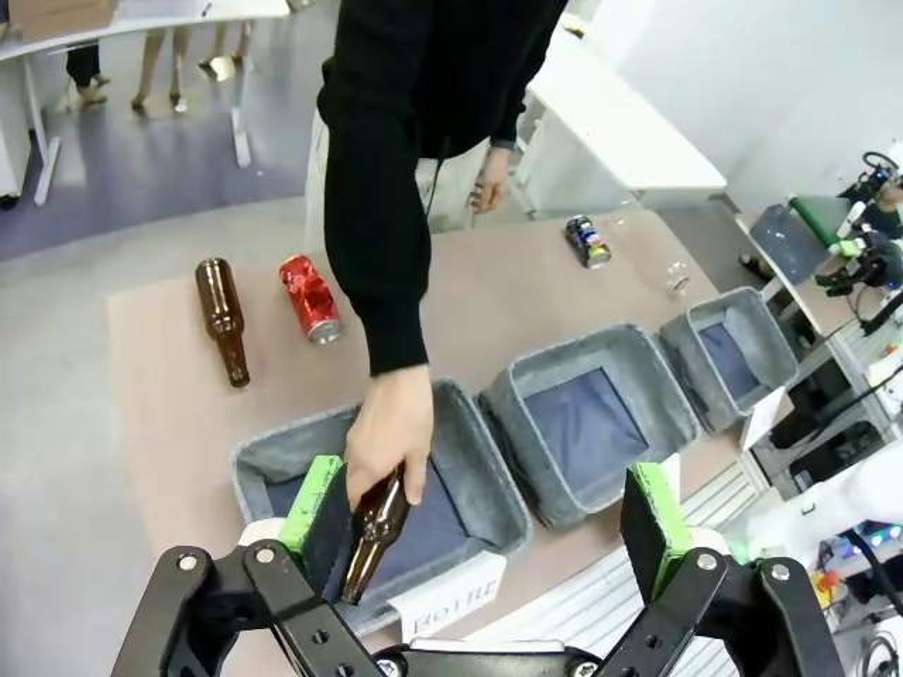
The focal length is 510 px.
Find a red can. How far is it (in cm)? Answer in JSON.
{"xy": [308, 292], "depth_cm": 72.5}
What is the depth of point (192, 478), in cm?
56.0
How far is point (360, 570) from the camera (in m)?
0.528
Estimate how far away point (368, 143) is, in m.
0.481
